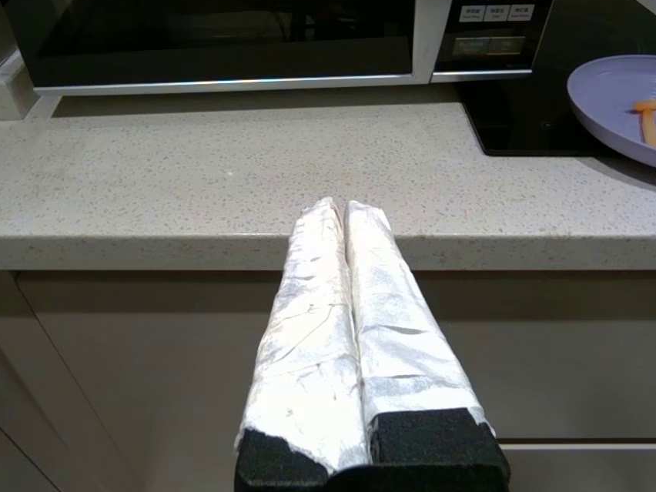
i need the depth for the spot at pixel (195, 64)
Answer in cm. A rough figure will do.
47 cm
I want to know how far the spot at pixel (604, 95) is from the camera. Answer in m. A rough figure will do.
0.49 m
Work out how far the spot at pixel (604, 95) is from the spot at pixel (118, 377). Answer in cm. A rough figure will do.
57 cm
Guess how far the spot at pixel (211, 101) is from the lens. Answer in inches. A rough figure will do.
19 in
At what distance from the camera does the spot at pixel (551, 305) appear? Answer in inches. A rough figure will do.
17 in
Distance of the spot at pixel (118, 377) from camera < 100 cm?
Yes
